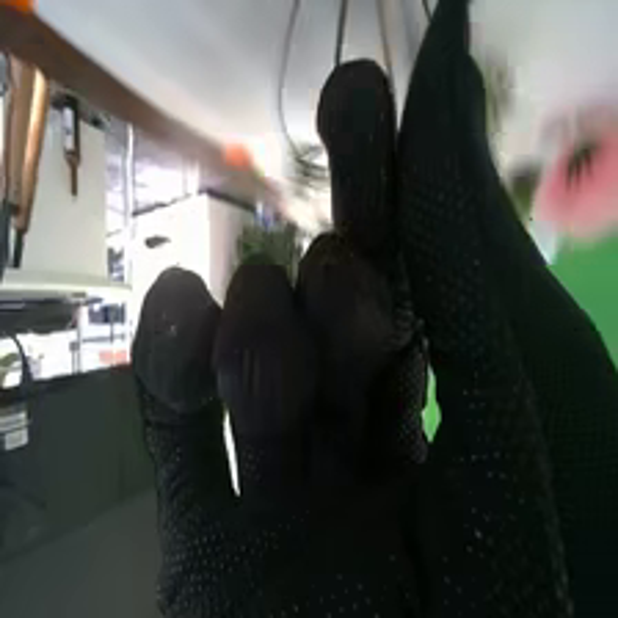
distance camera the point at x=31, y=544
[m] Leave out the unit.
0.506
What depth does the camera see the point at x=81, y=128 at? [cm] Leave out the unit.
201.7
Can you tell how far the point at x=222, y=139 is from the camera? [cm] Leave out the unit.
16.1
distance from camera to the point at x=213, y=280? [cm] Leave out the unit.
294.9
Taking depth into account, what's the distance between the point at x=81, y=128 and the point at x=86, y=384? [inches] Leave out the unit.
76.1
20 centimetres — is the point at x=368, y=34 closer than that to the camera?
yep
